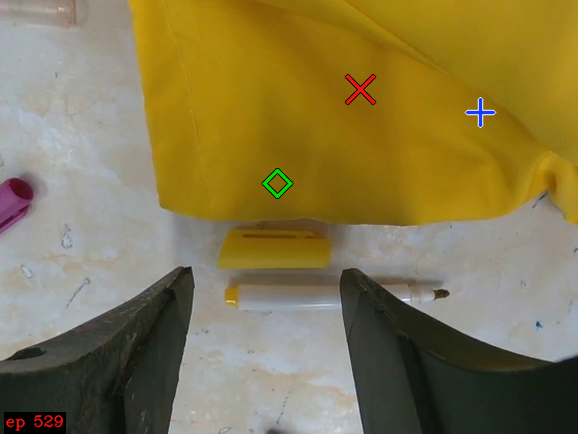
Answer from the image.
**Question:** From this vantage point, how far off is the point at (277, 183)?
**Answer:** Looks like 11.7 cm.

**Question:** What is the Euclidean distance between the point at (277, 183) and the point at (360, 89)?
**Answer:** Close to 3.4 cm.

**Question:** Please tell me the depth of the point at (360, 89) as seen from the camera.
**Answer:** Depth: 10.9 cm.

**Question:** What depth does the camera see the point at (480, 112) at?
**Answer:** 10.6 cm or so.

